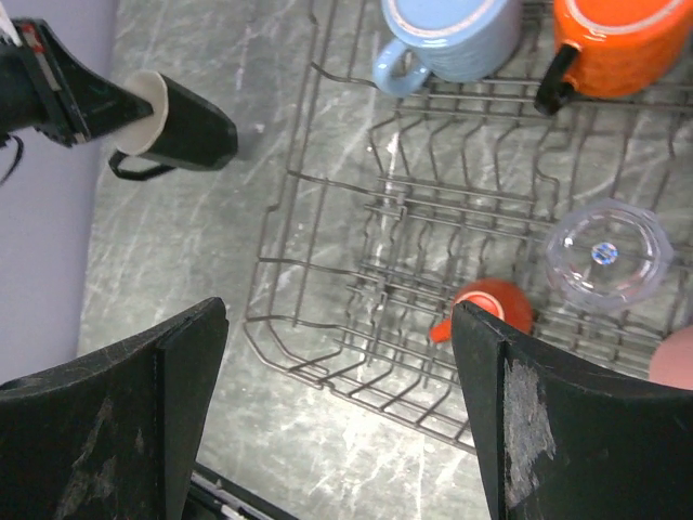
[request] Suppose you trimmed away the left half of the picture. Would most of the black mug at pixel <188, 134> remain?
1. no 2. yes
[reply] 1
[request] Which one, the orange mug at pixel <617, 46> or the black mug at pixel <188, 134>, is not the leftmost of the two?
1. the orange mug 2. the black mug
[reply] 1
[request] For someone opposite the camera, to bring the light blue mug at pixel <460, 40> closer to the orange mug at pixel <617, 46>, should I say move it to your right or left?
1. right 2. left
[reply] 2
[request] Suppose both were swapped for identical balls at the same spots. Which ball would appear tinier, the black mug at pixel <188, 134> or the orange mug at pixel <617, 46>?
1. the black mug 2. the orange mug
[reply] 1
[request] Does the orange mug at pixel <617, 46> fail to be nearer the lens than the black mug at pixel <188, 134>?
1. yes 2. no
[reply] 2
